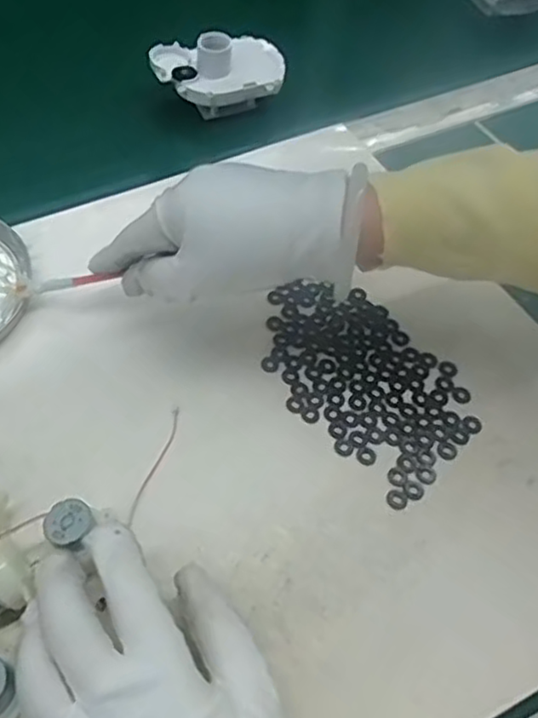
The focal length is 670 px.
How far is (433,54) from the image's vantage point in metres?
1.079

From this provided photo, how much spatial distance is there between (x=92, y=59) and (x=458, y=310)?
129.9cm

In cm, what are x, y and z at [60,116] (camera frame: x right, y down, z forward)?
(-50.9, -59.3, 154.5)

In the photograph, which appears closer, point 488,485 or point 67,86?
point 488,485

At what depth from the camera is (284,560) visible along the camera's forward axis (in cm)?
35.2

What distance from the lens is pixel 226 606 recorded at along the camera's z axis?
1.025 ft

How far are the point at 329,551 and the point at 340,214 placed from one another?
0.171m

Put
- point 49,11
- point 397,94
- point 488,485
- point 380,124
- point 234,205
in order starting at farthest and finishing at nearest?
1. point 49,11
2. point 397,94
3. point 380,124
4. point 488,485
5. point 234,205

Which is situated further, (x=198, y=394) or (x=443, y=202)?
(x=198, y=394)

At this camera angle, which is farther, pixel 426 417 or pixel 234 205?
pixel 426 417

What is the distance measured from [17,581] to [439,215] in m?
0.261

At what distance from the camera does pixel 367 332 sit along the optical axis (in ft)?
1.423

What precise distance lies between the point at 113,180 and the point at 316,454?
4.619 feet

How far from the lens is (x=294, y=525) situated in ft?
1.188

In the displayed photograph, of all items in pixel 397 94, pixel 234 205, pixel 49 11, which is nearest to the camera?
pixel 234 205

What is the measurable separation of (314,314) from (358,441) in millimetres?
90

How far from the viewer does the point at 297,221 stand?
13.08 inches

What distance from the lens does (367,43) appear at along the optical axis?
107.8cm

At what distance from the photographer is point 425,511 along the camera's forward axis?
1.226ft

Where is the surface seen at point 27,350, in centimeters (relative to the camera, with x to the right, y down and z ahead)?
(-14.8, -0.5, 39.4)

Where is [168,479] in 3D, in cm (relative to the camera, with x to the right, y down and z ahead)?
(-5.7, 6.6, 37.0)

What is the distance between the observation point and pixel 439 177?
337mm

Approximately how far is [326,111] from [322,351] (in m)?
0.900
